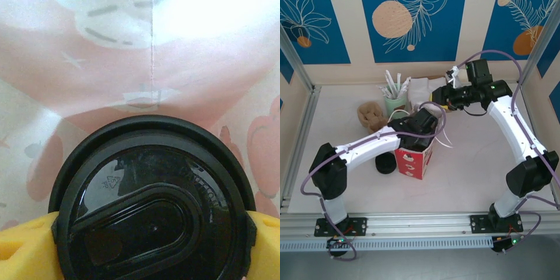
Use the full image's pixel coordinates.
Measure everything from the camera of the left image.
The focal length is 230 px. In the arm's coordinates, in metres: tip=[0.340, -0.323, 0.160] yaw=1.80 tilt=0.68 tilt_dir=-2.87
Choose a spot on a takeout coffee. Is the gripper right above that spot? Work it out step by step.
Takeout coffee: pixel (150, 204)
Going straight down, the gripper lands at: (154, 224)
Gap right in the picture ≈ -0.001 m
Gap up in the picture ≈ 0.008 m
Picture right, in the arm's axes = (cos(yaw), sin(yaw)) = (cos(1.80), sin(1.80)) = (-0.227, 0.974)
Picture up, in the arm's axes = (-sin(yaw), cos(yaw)) = (-0.974, -0.227)
Move = gap right × picture right + gap up × picture up = -0.001 × (-0.227, 0.974) + 0.008 × (-0.974, -0.227) = (-0.008, -0.003) m
Goal = tip + move = (0.340, -0.323) + (-0.008, -0.003) = (0.332, -0.326) m
Distance to move = √((-0.008)² + (-0.003)²) = 0.009 m
Lined up (within 0.02 m)? 0.009 < 0.02, so yes
